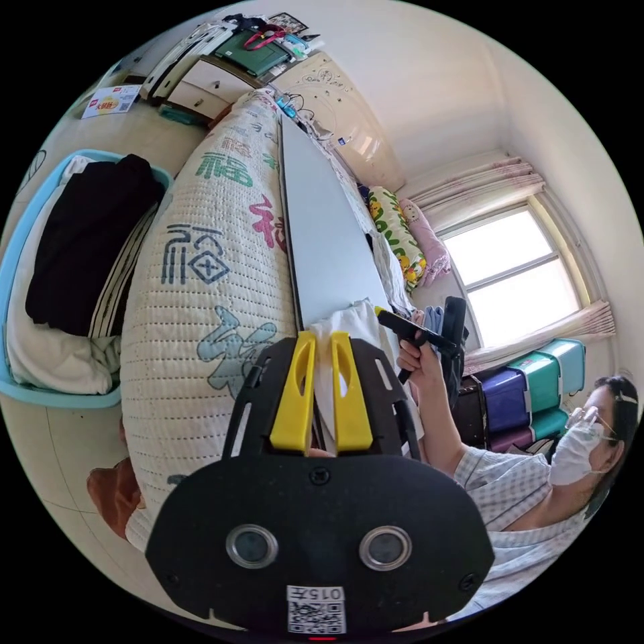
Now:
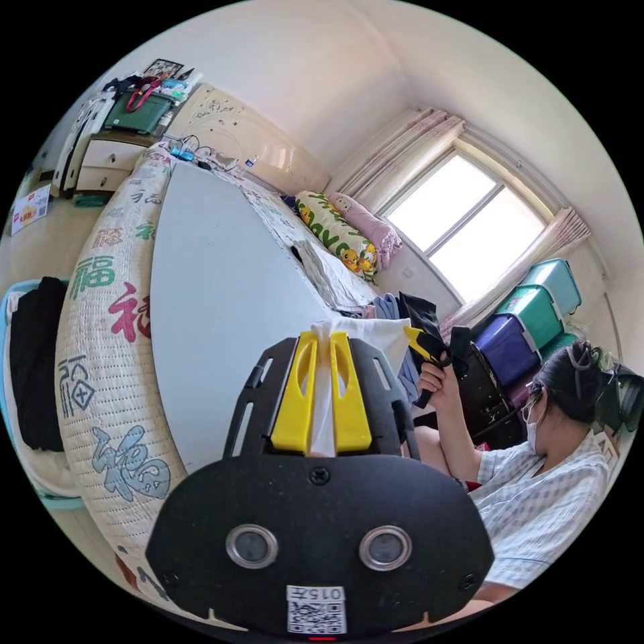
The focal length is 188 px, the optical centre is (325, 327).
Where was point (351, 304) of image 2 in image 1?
[401, 304]
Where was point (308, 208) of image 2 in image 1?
[380, 204]
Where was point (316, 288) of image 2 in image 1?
[381, 279]
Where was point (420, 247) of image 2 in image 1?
[463, 280]
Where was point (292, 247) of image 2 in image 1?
[367, 234]
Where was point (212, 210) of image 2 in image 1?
[317, 173]
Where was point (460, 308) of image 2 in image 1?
[478, 349]
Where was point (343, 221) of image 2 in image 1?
[407, 229]
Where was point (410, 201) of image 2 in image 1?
[470, 235]
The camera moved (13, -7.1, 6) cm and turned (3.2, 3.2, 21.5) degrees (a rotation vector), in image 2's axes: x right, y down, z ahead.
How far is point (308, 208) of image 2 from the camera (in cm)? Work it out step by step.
Match in image 1: (380, 204)
Lens distortion: too large to triangulate
Depth by eye ≈ 145.7 cm
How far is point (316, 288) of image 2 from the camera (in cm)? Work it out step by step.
Match in image 1: (381, 279)
Lens distortion: small
With the camera's turn undone = (381, 279) rotated by (-3.2, -3.2, -21.5) degrees = (350, 276)
Disparity in x = 350 − 316 = 34 px
Pixels from centre = 350 − 325 = 25 px
Depth = (focal length × move right − pixels from centre × move ahead) / disparity = (188 × 13 − 25 × 6) / 34 = (2444 − 150) / 34 = 2294 / 34 = 67.5 cm
